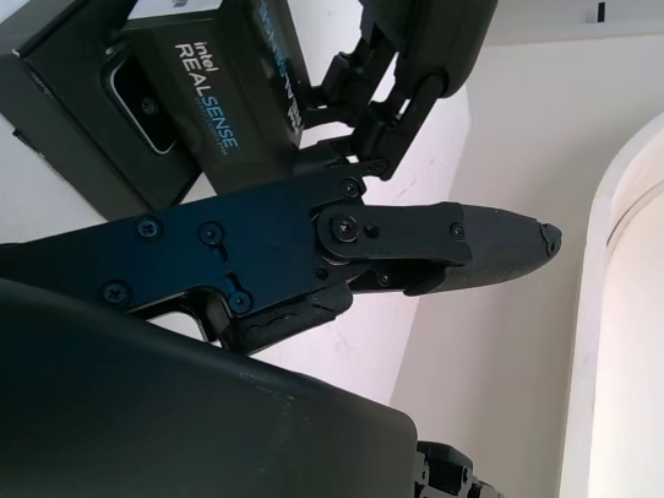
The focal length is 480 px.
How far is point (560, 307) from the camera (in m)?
0.884
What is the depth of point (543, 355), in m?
0.851
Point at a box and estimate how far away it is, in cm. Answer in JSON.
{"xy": [55, 66], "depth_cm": 18.2}
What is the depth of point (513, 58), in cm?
122.8
